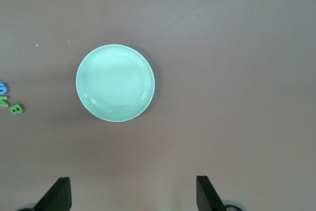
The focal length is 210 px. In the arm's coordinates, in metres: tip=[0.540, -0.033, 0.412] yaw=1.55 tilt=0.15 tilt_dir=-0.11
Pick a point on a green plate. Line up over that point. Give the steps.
Green plate: pixel (115, 82)
Spot straight below the gripper: (143, 85)
Gap right in the image ≈ -0.074 m
Gap up in the image ≈ 0.008 m
Image right, in the arm's axes = (cos(yaw), sin(yaw)) = (cos(1.55), sin(1.55)) = (0.021, 1.000)
Image up, in the arm's axes = (-sin(yaw), cos(yaw)) = (-1.000, 0.021)
Move = gap right · image right + gap up · image up = -0.074 · (0.021, 1.000) + 0.008 · (-1.000, 0.021) = (-0.010, -0.074) m
Goal = tip + move = (0.540, -0.033) + (-0.010, -0.074) = (0.530, -0.107) m
Distance to move = √((-0.010)² + (-0.074)²) = 0.075 m
Lined up before the move (within 0.02 m)? 0.075 ≥ 0.02, so no
